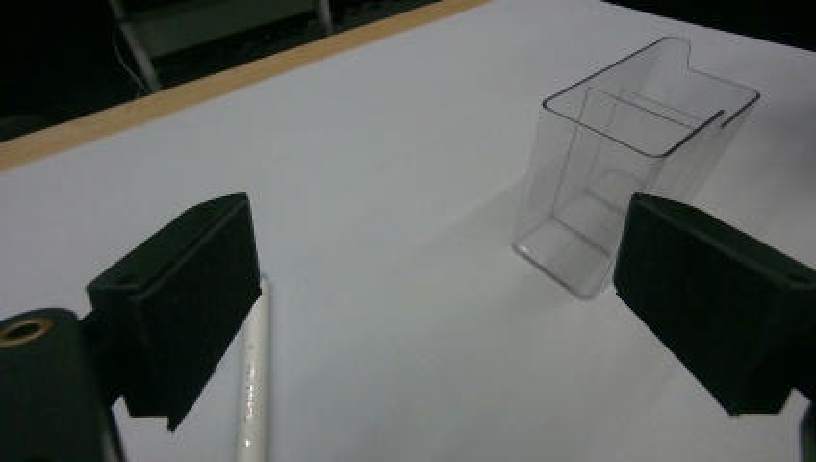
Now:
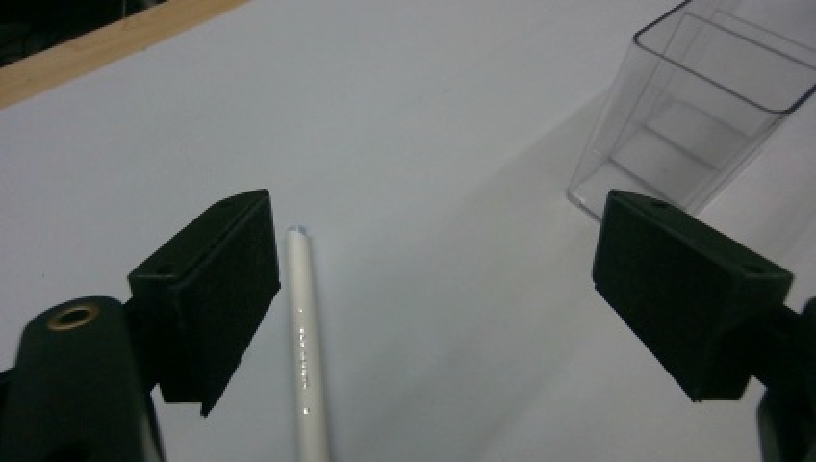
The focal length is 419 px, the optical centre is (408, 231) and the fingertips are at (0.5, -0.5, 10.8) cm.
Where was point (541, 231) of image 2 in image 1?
[489, 280]
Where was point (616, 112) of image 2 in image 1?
[546, 171]
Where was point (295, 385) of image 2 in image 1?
[239, 420]
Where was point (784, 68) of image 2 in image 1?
[676, 130]
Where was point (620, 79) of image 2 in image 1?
[540, 140]
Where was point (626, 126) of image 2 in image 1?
[561, 185]
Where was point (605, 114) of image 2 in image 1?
[537, 172]
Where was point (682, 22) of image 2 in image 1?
[589, 94]
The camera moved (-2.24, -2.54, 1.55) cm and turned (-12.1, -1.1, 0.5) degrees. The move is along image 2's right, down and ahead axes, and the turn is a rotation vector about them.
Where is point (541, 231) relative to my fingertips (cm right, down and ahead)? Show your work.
Same point in image 1: (489, 280)
Lens distortion: small
Corrected for the turn = (489, 280) rotated by (12.1, 1.1, -0.5) degrees = (497, 190)
Parallax in x = 497 - 541 = -44 px
Pixels from centre = 497 - 408 = 89 px
Depth = (focal length · move right - pixels from centre · move ahead) / parallax = (419 · (-2.24) - 89 · 1.55) / (-44) = (-938.56 - 137.95) / (-44) = -1076.51 / (-44) = 24.5 cm
Right of the camera = (x - centre x) · depth / focal length = (541 - 408) · 24.5 / 419 = 7.8 cm
Down from the camera = (y - centre y) · depth / focal length = (231 - 231) · 24.5 / 419 = 0.0 cm
Offset = (right, down, depth) - fingertips = (7.8, 0.0, 24.5) - (0.5, -0.5, 10.8) = (7.3, 0.5, 13.7) cm
If I closed now, would that point be between the fingertips? no
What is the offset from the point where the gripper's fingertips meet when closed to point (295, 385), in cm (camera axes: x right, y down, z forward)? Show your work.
Same point in image 1: (239, 420)
Lens distortion: small
Corrected for the turn = (239, 420) rotated by (12.1, 1.1, -0.5) degrees = (260, 322)
Parallax in y = 322 - 385 = -63 px
Pixels from centre = 322 - 231 = 91 px
Depth = (focal length · move down - pixels from centre · move ahead) / parallax = (419 · (-2.54) - 91 · 1.55) / (-63) = (-1064.26 - 141.05) / (-63) = -1205.31 / (-63) = 19.1 cm
Right of the camera = (x - centre x) · depth / focal length = (295 - 408) · 19.1 / 419 = -5.2 cm
Down from the camera = (y - centre y) · depth / focal length = (385 - 231) · 19.1 / 419 = 7.0 cm
Offset = (right, down, depth) - fingertips = (-5.2, 7.0, 19.1) - (0.5, -0.5, 10.8) = (-5.7, 7.5, 8.3) cm
If I closed now, would that point be between the fingertips? no
